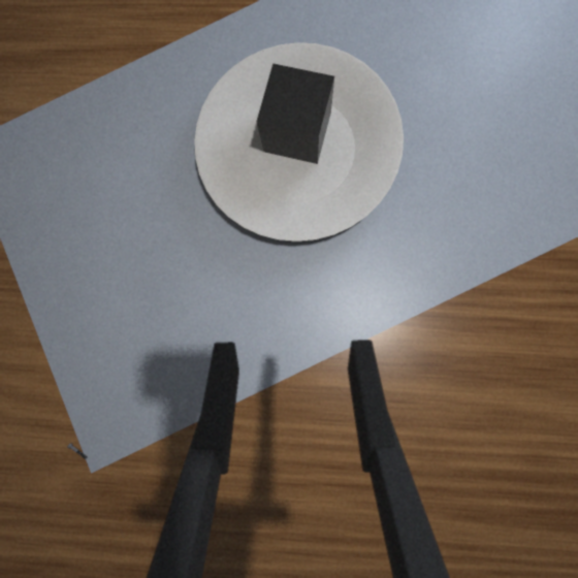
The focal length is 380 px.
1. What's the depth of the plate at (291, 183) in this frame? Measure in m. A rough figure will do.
about 0.37 m
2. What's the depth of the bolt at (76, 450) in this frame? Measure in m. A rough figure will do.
about 0.35 m
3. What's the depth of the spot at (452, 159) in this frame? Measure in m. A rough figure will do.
about 0.37 m
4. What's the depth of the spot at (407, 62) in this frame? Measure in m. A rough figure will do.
about 0.38 m
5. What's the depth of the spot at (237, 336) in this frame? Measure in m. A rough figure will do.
about 0.36 m
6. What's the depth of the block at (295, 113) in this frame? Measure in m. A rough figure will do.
about 0.32 m
